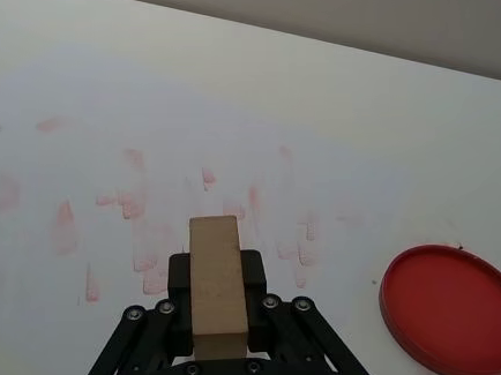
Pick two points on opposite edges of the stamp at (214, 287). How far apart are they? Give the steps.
Real size ≈ 1.7 cm
Opposite edges: (191, 288), (243, 286)
Apparent size = √((243 - 191)² + (288 - 286)²) = 52 px
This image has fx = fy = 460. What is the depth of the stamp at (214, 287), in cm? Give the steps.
Depth = focal length × real size / apparent size = 460 × 1.7 / 52 = 15.0 cm
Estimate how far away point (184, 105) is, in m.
0.332
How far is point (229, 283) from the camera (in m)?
0.146
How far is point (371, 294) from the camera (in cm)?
23.3
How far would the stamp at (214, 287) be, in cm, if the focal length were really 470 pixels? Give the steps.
Depth = focal length × real size / apparent size = 470 × 1.7 / 52 = 15.4 cm
